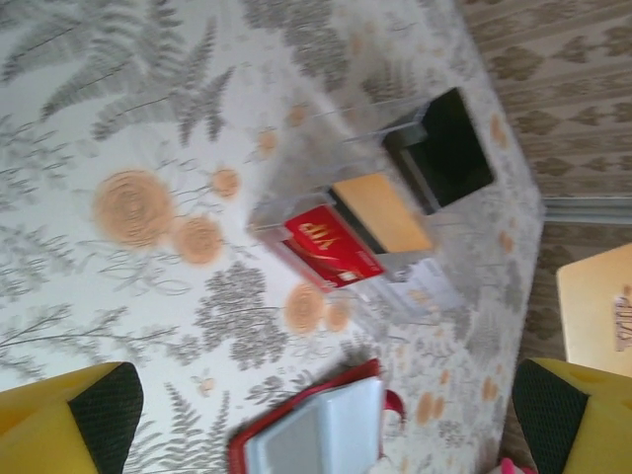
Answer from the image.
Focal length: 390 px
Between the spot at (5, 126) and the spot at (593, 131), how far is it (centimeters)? Roughly 75.2 centimeters
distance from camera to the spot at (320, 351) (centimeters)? Roughly 31.5 centimeters
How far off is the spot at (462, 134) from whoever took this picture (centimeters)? Roughly 23.6 centimeters
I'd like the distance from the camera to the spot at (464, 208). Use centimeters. Roughly 50.5 centimeters
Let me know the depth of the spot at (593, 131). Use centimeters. Roughly 62.2 centimeters
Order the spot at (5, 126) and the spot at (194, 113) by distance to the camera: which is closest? The spot at (5, 126)
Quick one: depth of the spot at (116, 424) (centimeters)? Roughly 8.3 centimeters
